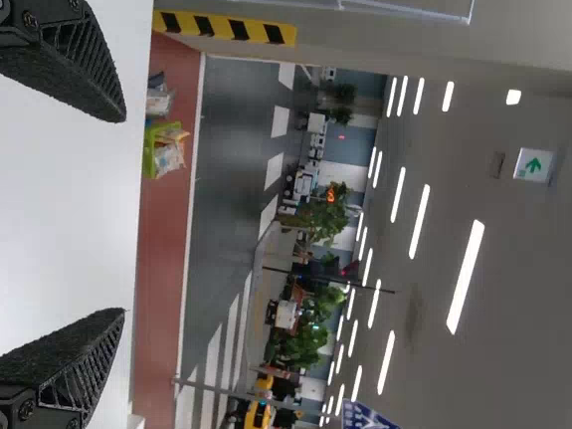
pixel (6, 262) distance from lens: 36.6 centimeters
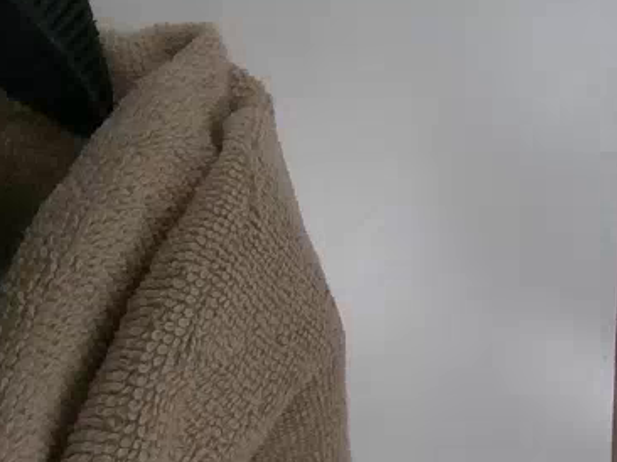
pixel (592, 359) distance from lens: 52.8 centimeters
